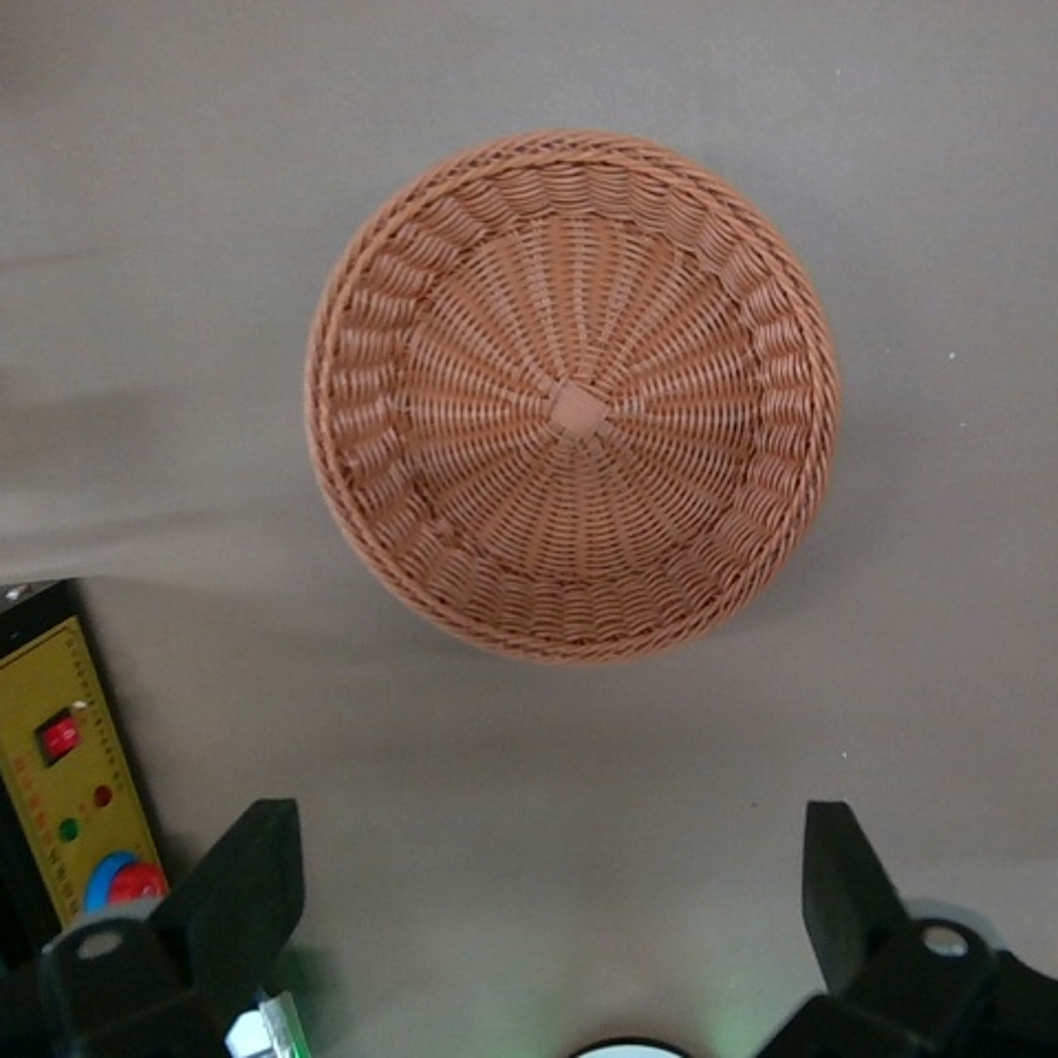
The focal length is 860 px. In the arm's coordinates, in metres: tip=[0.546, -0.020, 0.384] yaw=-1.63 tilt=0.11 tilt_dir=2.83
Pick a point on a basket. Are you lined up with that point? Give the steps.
Basket: pixel (567, 395)
Where the gripper would land: (615, 466)
Gap right in the image ~ -0.028 m
Gap up in the image ~ 0.041 m
Image right, in the arm's axes = (cos(yaw), sin(yaw)) = (cos(-1.63), sin(-1.63)) = (-0.059, -0.998)
Image up, in the arm's axes = (-sin(yaw), cos(yaw)) = (0.998, -0.059)
Move = gap right * image right + gap up * image up = -0.028 * (-0.059, -0.998) + 0.041 * (0.998, -0.059) = (0.043, 0.026) m
Target = tip + move = (0.546, -0.020) + (0.043, 0.026) = (0.589, 0.006) m
Length of the move = sqrt(0.043**2 + 0.026**2) = 0.050 m
Lined up (within 0.02 m)? 0.050 >= 0.02, so no
